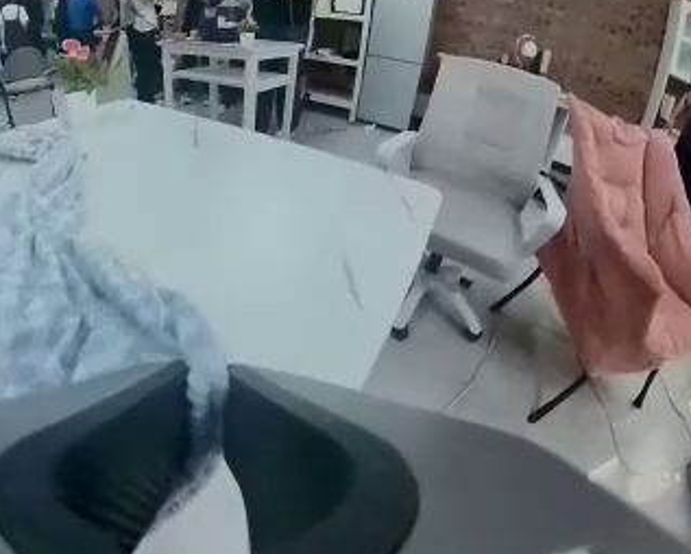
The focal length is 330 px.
Need depth of the white fridge at (x=399, y=16) from the camera. Reply in plain English. I'd say 245.0 centimeters.
Now determine: the spot at pixel (x=173, y=376) or the spot at pixel (x=123, y=234), which is farther from the camera? Reply in plain English. The more distant is the spot at pixel (x=123, y=234).
Next: the spot at pixel (x=434, y=360) or the spot at pixel (x=321, y=432), which is closer to the camera? Reply in plain English. The spot at pixel (x=321, y=432) is nearer the lens.
